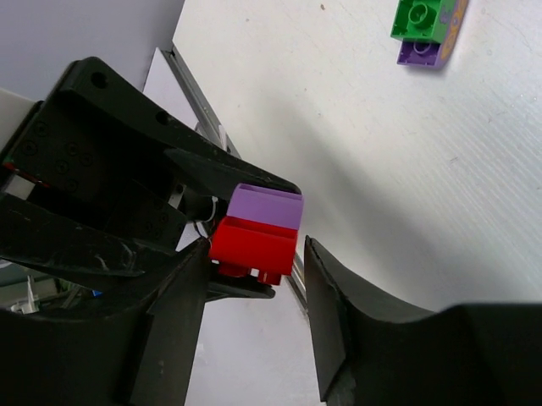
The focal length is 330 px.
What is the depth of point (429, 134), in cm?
27.0
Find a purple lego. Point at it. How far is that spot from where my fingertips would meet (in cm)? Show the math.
Where the fingertips would meet: at (257, 244), depth ≈ 14.9 cm
Purple lego: at (268, 206), depth ≈ 14.4 cm
Ahead = object depth - fingertip depth = 14.4 - 14.9 = -0.5 cm
Right of the fingertips ≈ 0.5 cm
Down from the fingertips ≈ -1.7 cm
Total distance = sqrt(ahead^2 + right^2 + down^2) = sqrt((-0.5)^2 + 0.5^2 + (-1.7)^2) = 1.8 cm
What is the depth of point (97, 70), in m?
0.15
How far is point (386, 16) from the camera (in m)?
0.28
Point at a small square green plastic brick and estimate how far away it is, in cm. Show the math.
Location: (422, 20)
Opposite edges: (395, 17), (450, 22)
Size in the image = sqrt((450 - 395)^2 + (22 - 17)^2) = 55 px
True size ≈ 3.7 cm
Distance from the camera = focal length * true size / size in the image = 330 * 3.7 / 55 = 22.2 cm
